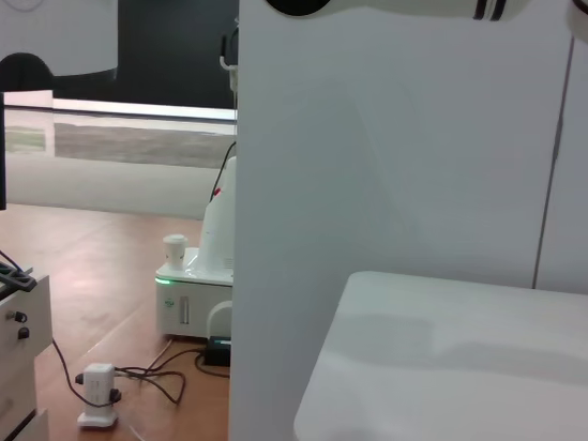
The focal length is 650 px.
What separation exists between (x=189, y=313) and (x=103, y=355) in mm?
318

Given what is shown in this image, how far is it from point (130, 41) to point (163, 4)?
1.156 feet

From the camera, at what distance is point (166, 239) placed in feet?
7.66

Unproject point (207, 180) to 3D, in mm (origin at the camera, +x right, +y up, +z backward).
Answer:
(-619, 287, -4623)

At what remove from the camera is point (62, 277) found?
9.622 ft

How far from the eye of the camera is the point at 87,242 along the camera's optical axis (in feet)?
11.44

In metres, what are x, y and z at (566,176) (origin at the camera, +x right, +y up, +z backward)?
(0.314, 0.051, -0.757)

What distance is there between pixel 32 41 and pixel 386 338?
458 millimetres

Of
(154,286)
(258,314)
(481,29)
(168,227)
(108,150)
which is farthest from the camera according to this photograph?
(108,150)

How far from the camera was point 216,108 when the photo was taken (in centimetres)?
452.7

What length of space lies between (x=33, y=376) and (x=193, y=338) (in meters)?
1.04

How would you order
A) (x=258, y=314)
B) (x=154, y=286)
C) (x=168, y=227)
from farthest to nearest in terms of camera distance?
(x=168, y=227) > (x=154, y=286) > (x=258, y=314)

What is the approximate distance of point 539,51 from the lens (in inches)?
28.86

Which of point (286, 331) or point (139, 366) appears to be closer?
point (286, 331)

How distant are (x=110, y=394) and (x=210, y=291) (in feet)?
1.85

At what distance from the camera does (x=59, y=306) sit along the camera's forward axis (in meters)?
2.60

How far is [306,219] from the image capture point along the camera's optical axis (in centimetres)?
83.9

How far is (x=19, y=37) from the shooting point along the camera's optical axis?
0.729 feet

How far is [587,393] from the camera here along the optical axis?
533 millimetres

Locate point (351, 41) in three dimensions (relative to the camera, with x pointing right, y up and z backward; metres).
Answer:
(0.069, 0.213, -0.774)

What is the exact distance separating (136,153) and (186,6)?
3.844 ft

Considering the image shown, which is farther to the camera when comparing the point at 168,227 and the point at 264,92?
the point at 168,227
